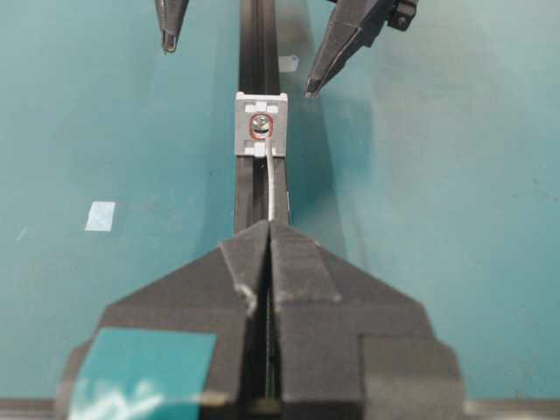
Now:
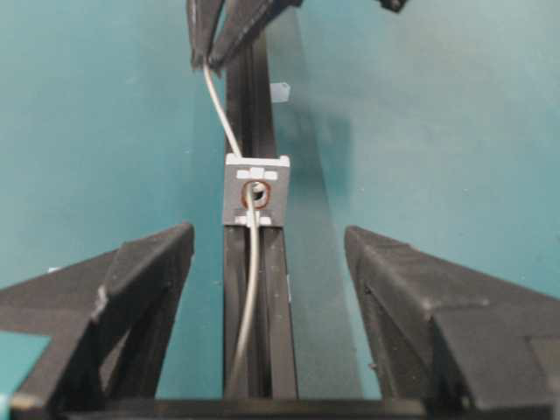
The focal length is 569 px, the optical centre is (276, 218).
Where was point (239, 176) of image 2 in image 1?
[247, 110]
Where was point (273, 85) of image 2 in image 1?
[283, 57]
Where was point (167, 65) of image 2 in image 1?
[189, 42]
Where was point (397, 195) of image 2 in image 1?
[391, 145]
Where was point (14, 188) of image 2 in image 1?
[60, 142]
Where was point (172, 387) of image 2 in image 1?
hidden
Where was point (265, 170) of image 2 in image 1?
[268, 104]
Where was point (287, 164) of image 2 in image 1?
[286, 99]
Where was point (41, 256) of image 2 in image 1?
[85, 193]
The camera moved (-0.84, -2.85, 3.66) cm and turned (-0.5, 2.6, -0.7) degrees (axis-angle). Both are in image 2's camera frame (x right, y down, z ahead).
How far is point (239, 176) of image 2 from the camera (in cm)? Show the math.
Match in image 1: (247, 110)
Lens distortion: small
Without the rotation = (247, 110) rotated by (0.5, -2.6, 0.7) degrees = (222, 104)
Shift in y = 104 - 176 = -72 px
Pixels from centre = 104 - 218 = -114 px
Depth = (focal length * move down - pixels from centre * move ahead) / shift = (569 * (-2.85) - (-114) * 3.66) / (-72) = (-1621.65 - (-417.24)) / (-72) = -1204.41 / (-72) = 16.7 cm
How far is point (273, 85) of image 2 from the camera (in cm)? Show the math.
Match in image 1: (283, 57)
Lens distortion: small
Without the rotation = (283, 57) rotated by (0.5, -2.6, 0.7) degrees = (259, 51)
Shift in y = 51 - 85 = -34 px
Pixels from centre = 51 - 218 = -167 px
Depth = (focal length * move down - pixels from centre * move ahead) / shift = (569 * (-2.85) - (-167) * 3.66) / (-34) = (-1621.65 - (-611.22)) / (-34) = -1010.43 / (-34) = 29.7 cm
